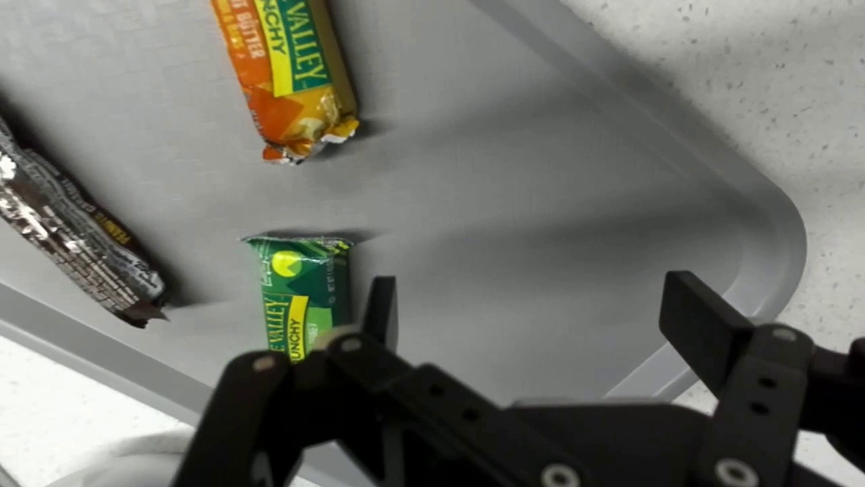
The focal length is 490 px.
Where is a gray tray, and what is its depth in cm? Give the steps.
Location: (532, 183)
Endpoints: (113, 211), (796, 211)
Size in the image = 796 − 113 = 683 px
True size ≈ 33.3 cm
Depth = focal length × true size ÷ size in the image = 490 × 33.3 ÷ 683 = 23.9 cm
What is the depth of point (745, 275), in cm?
25.8
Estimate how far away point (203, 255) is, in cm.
26.4
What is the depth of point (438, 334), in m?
0.283
